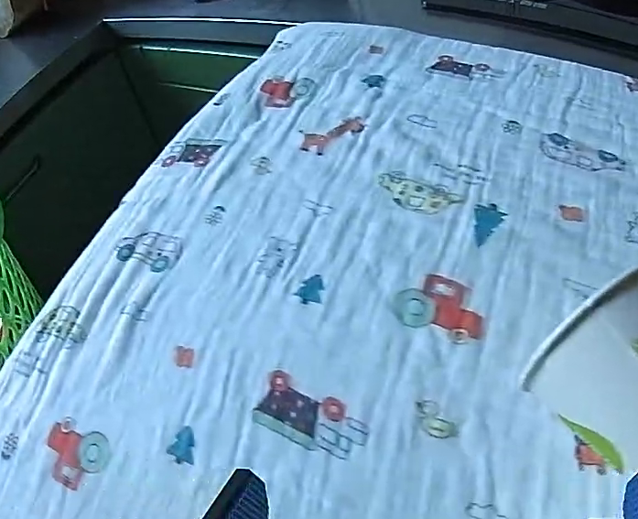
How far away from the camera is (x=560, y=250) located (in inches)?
10.80

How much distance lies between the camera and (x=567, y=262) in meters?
0.268

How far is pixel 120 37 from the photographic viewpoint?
0.695 m

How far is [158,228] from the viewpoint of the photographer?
0.354m

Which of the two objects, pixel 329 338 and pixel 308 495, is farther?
pixel 329 338

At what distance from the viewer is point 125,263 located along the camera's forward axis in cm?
34.1

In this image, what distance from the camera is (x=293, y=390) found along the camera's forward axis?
0.848ft

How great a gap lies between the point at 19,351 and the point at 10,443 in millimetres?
65

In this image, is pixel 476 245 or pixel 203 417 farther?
pixel 476 245

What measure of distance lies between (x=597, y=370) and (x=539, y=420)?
0.191 feet

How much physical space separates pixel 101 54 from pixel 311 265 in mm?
580

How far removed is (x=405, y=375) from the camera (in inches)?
9.82

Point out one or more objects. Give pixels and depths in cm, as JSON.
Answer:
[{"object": "table", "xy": [352, 221], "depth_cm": 31.8}]

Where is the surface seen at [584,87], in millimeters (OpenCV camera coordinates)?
(183, -129, 359)

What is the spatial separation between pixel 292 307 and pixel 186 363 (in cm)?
6.3

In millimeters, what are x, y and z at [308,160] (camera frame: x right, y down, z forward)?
(-8, -63, 361)

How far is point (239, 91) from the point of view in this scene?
42.7 cm

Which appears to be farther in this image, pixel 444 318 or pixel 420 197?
pixel 420 197
